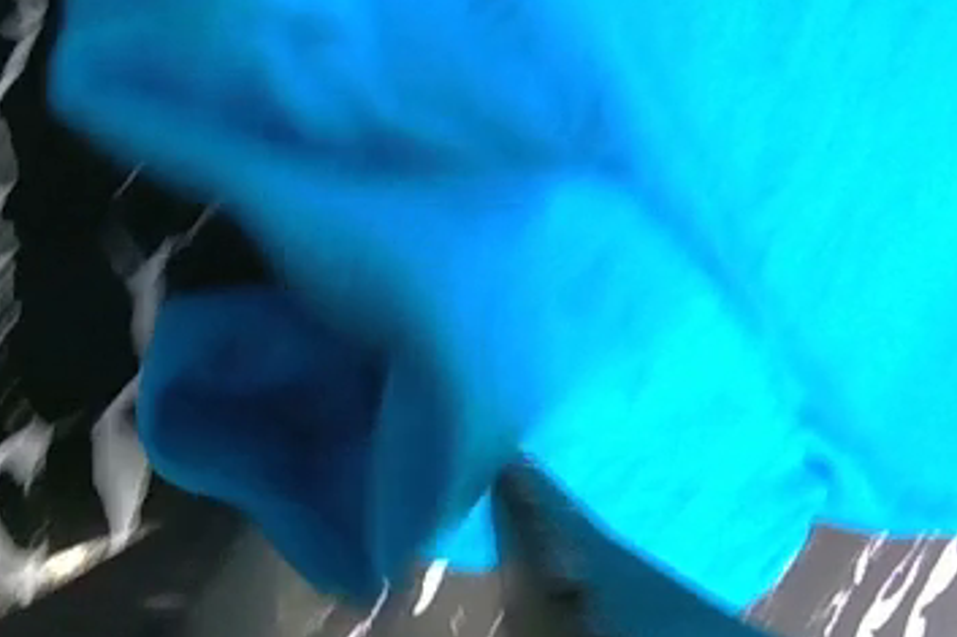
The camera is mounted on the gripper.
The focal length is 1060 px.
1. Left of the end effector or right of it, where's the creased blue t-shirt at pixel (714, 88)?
right
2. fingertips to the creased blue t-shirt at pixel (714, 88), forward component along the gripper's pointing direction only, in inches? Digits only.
3
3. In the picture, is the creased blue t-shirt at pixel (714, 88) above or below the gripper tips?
above
